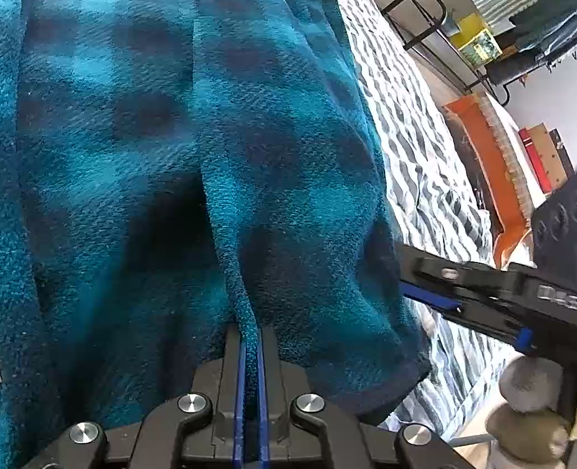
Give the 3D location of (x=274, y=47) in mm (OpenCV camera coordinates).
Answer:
(-5, -100, 166)

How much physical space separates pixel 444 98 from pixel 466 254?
2053 millimetres

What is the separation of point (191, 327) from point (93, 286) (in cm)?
3.7

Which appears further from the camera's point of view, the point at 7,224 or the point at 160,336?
the point at 160,336

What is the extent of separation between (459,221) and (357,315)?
0.769 feet

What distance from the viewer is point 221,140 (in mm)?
130

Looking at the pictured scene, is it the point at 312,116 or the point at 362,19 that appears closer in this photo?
the point at 312,116

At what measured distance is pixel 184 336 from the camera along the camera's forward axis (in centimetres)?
11.2

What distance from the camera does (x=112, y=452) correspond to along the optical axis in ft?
0.186

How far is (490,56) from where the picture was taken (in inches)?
74.91

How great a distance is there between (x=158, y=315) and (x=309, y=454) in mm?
70

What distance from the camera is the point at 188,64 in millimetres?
148

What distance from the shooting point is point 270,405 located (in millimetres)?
79

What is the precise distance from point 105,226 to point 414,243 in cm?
21.1

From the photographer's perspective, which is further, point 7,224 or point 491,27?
point 491,27

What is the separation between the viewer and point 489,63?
2.022 meters

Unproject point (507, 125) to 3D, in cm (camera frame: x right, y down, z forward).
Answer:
(116.1, -57.1, 148.5)

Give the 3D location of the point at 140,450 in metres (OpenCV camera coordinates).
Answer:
(-0.029, 0.044, 0.055)

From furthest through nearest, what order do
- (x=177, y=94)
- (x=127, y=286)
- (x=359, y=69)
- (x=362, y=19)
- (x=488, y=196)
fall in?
(x=488, y=196), (x=362, y=19), (x=359, y=69), (x=177, y=94), (x=127, y=286)

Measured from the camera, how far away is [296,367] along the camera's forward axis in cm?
9.4

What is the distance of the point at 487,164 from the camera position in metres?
1.484

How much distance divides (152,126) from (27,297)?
0.274 ft

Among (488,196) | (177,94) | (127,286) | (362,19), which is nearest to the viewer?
(127,286)
